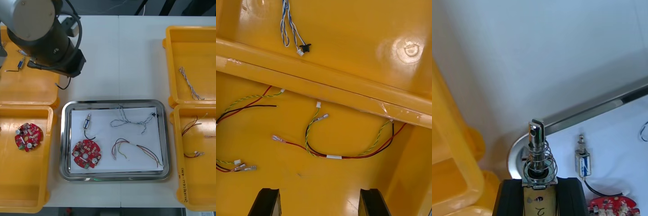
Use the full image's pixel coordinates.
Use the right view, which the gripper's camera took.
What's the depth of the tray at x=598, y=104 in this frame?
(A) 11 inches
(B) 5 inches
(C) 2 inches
(A)
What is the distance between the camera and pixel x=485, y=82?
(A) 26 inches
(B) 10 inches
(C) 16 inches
(B)
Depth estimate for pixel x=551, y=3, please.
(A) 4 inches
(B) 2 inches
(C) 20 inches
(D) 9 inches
(D)
